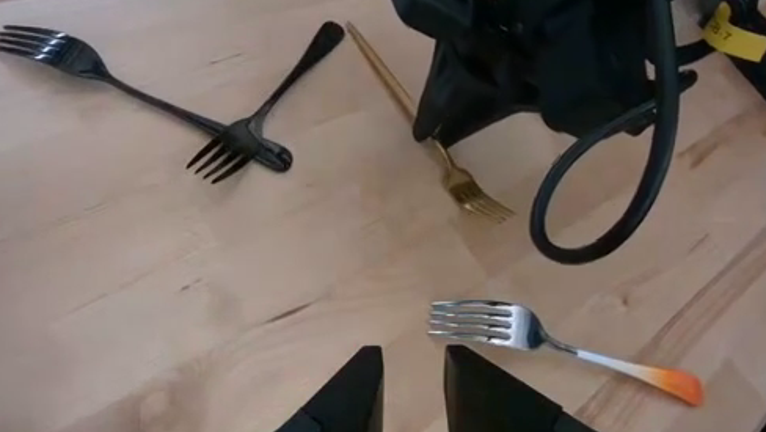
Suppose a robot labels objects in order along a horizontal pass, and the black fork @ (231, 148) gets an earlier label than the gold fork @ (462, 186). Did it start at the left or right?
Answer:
Left.
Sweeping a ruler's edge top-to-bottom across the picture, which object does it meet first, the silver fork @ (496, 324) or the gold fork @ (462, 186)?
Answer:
The gold fork.
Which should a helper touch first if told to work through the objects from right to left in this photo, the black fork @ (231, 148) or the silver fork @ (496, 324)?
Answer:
The silver fork.
